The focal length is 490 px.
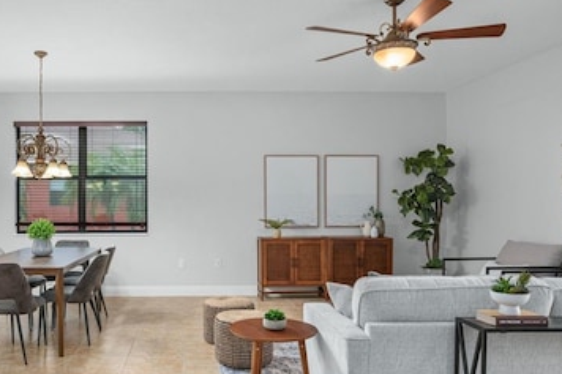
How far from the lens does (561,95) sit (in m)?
5.09

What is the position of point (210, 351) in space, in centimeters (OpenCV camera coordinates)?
(-59, 137, 400)

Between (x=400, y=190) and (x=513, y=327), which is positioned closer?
(x=513, y=327)

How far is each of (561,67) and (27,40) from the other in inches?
191

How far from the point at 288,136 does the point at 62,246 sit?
3203 millimetres

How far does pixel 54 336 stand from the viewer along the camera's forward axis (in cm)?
416

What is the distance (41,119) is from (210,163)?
7.22 ft

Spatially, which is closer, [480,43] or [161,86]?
[480,43]

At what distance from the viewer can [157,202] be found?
20.7ft

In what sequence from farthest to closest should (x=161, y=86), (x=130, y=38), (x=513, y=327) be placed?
(x=161, y=86), (x=130, y=38), (x=513, y=327)

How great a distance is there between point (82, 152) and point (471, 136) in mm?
4855

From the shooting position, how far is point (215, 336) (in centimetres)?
370

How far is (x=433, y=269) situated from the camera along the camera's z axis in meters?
6.29

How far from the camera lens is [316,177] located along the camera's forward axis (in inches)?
263

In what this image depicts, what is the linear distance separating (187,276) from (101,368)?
2916 mm

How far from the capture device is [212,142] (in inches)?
254

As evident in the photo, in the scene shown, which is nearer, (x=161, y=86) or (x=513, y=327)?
(x=513, y=327)

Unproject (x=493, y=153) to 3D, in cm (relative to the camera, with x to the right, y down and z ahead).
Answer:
(231, -36, 605)

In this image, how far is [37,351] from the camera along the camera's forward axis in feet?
12.2

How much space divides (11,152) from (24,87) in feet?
2.89

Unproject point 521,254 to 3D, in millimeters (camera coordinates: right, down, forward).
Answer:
(2178, 645, 5018)

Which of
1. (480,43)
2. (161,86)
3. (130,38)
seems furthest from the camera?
(161,86)

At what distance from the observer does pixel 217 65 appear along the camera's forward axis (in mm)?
5197
